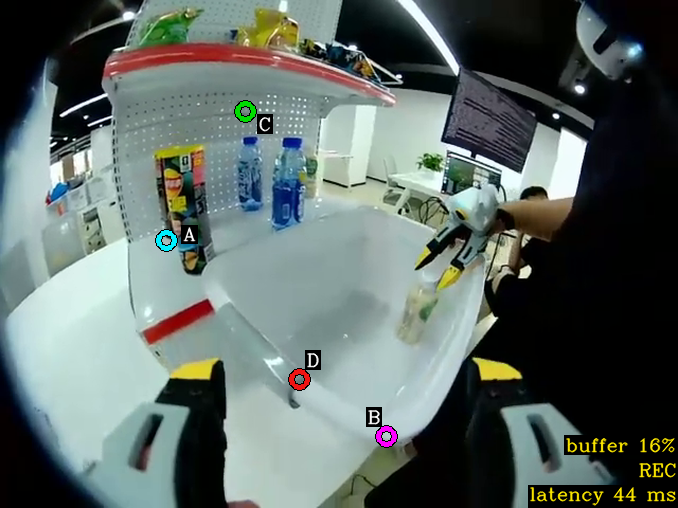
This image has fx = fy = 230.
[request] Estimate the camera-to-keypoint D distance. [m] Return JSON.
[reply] {"value_m": 0.148}
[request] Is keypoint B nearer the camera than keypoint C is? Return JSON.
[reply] {"value": true}
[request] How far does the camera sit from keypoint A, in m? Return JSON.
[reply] {"value_m": 0.395}
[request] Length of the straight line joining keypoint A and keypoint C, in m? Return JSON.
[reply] {"value_m": 0.414}
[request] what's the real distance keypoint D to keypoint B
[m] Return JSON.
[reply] {"value_m": 0.078}
